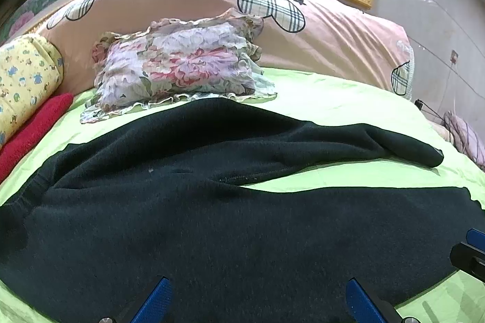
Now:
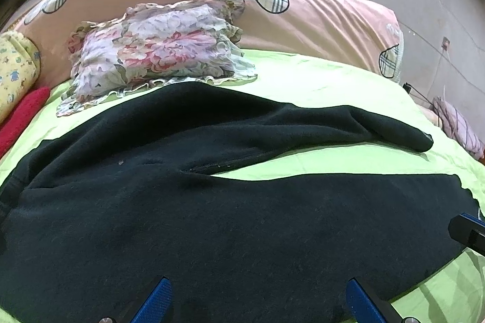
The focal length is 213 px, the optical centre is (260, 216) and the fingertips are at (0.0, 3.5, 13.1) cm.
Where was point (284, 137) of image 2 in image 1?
[304, 153]
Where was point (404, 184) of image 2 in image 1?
[415, 197]
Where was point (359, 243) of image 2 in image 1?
[374, 251]
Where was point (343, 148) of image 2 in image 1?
[360, 164]
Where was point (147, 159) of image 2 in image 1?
[177, 169]
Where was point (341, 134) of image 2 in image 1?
[356, 151]
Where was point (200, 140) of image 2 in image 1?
[225, 154]
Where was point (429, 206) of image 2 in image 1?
[439, 216]
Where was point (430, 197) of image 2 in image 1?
[440, 208]
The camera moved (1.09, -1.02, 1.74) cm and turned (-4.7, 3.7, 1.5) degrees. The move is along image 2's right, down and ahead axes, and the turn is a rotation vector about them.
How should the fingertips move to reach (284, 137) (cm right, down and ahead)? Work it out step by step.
Match in image 1: (304, 153)
Lens distortion: small
Without the rotation = (304, 153) rotated by (4.7, -3.7, -1.5) degrees = (289, 133)
Parallax in x = 289 - 284 = 5 px, too small to triangulate
Depth: about 24.1 cm
Right of the camera: about 2.9 cm
Down from the camera: about -9.4 cm
From the fingertips = (right, down, depth) - fingertips = (2.9, -9.4, 24.1) - (0.0, 3.5, 13.1) = (2.9, -12.9, 11.0) cm
Would closing now pinch that exact spot? no
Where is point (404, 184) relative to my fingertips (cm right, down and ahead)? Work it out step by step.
Match in image 1: (415, 197)
Lens distortion: too large to triangulate
Depth: about 21.4 cm
Right of the camera: about 17.5 cm
Down from the camera: about -3.8 cm
From the fingertips = (right, down, depth) - fingertips = (17.5, -3.8, 21.4) - (0.0, 3.5, 13.1) = (17.5, -7.3, 8.3) cm
Would closing now pinch that exact spot? no
